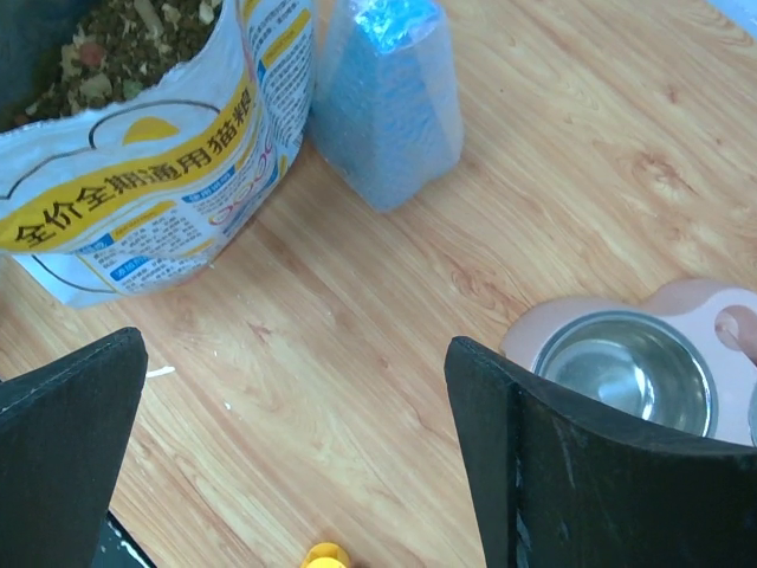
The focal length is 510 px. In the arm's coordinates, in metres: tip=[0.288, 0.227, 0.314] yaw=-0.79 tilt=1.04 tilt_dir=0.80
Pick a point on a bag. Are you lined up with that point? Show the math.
Bag: at (114, 192)
Going straight down, the gripper lands at: (324, 357)
Offset right in the picture ≈ -0.094 m
Offset up in the picture ≈ 0.075 m
Picture right, in the arm's axes = (cos(yaw), sin(yaw)) = (cos(-0.79), sin(-0.79)) = (0.704, -0.710)
Picture up, in the arm's axes = (-sin(yaw), cos(yaw)) = (0.710, 0.704)
Move = offset right * picture right + offset up * picture up = -0.094 * (0.704, -0.710) + 0.075 * (0.710, 0.704) = (-0.013, 0.120) m
Goal = tip + move = (0.288, 0.227) + (-0.013, 0.120) = (0.275, 0.347) m
Distance to move = sqrt((-0.013)^2 + 0.120^2) = 0.121 m
Lined up (within 0.02 m)? 0.121 >= 0.02, so no
